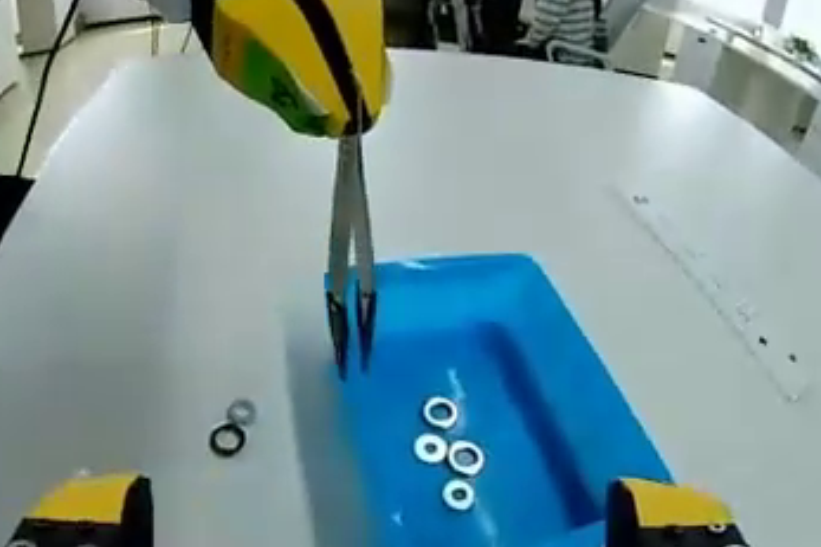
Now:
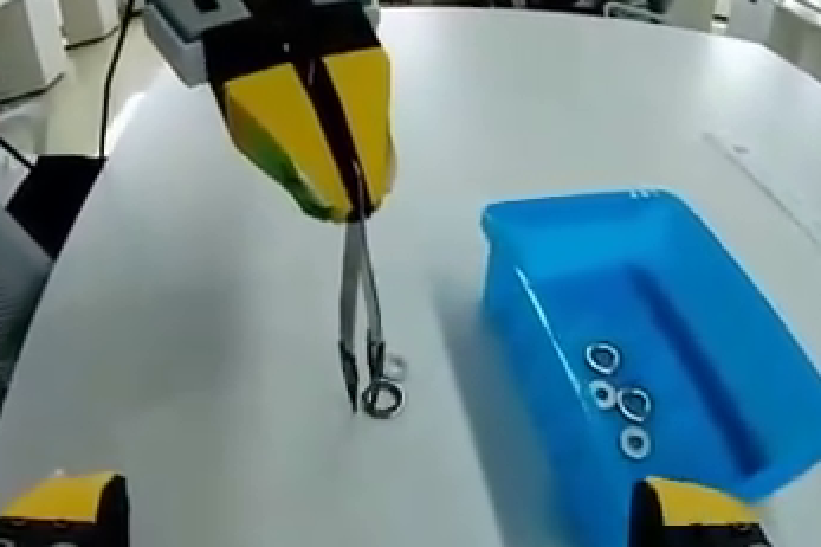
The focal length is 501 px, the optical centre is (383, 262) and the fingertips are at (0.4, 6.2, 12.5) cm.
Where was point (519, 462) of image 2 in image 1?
[344, 504]
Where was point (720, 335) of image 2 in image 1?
[562, 394]
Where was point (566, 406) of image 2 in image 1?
[390, 458]
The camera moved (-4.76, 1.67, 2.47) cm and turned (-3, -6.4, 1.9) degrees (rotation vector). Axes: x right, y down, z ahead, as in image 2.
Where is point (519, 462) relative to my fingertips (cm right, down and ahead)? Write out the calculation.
Same point in image 1: (344, 504)
Lens distortion: too large to triangulate
Depth by eye ≈ 19.1 cm
Right of the camera ≈ 5.7 cm
Down from the camera ≈ 8.3 cm
From the fingertips = (right, down, depth) - fingertips = (5.7, 8.3, 19.1) - (0.4, 6.2, 12.5) = (5.3, 2.1, 6.6) cm
Between the fingers? no
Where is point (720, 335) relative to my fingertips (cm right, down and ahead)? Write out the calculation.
Same point in image 1: (562, 394)
Lens distortion: too large to triangulate
Depth by eye ≈ 21.2 cm
Right of the camera ≈ 17.2 cm
Down from the camera ≈ 3.7 cm
From the fingertips = (right, down, depth) - fingertips = (17.2, 3.7, 21.2) - (0.4, 6.2, 12.5) = (16.8, -2.5, 8.7) cm
Between the fingers? no
